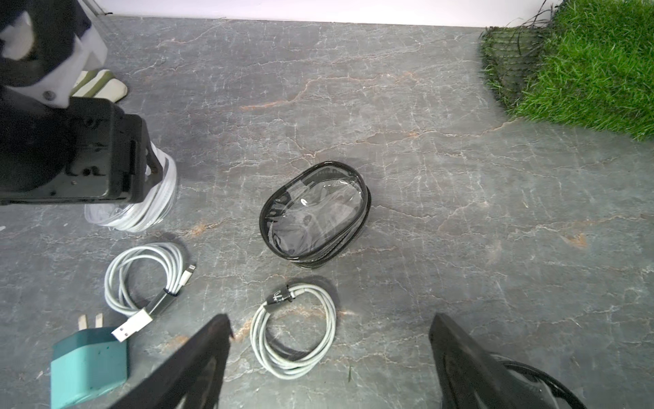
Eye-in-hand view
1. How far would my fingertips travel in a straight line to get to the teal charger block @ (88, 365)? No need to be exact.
22 cm.
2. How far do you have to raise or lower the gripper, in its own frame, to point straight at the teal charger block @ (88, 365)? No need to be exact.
10 cm down.
